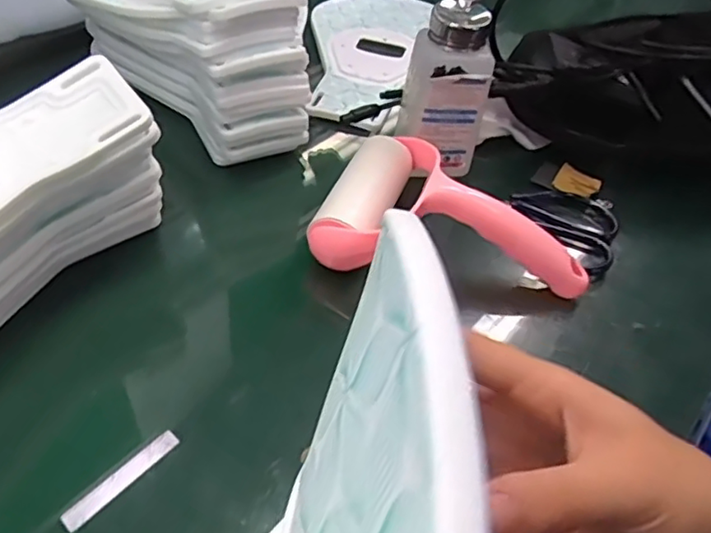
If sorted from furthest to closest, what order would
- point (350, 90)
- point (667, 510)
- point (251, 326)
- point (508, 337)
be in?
point (251, 326) → point (350, 90) → point (508, 337) → point (667, 510)

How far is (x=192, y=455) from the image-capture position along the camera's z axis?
1.17m

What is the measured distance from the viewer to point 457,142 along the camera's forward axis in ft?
1.50

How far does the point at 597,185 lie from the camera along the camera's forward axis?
49.4cm

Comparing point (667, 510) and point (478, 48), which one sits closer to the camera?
point (667, 510)

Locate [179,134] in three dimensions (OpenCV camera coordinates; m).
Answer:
(-0.155, -0.117, 0.524)

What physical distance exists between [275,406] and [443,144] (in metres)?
0.82

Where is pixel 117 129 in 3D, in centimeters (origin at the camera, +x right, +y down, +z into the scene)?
(-13.0, -7.5, 32.2)

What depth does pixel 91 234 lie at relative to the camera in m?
0.37

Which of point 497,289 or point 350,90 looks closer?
point 497,289

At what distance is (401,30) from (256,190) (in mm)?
247

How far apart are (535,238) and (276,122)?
20.2 centimetres

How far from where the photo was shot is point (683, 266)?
0.46 metres

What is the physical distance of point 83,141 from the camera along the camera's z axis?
32.2 centimetres

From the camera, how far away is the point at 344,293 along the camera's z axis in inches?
16.45

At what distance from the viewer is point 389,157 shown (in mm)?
454

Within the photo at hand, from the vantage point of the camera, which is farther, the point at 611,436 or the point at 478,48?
the point at 478,48

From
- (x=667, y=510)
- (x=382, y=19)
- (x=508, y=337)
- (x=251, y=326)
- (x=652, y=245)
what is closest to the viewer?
(x=667, y=510)

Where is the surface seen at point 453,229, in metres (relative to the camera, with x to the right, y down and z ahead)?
(0.066, -0.026, 0.425)

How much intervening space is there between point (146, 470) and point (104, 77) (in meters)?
0.96

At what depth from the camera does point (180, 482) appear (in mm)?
1165

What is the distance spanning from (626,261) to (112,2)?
0.42 m

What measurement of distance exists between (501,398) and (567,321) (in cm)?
19.8
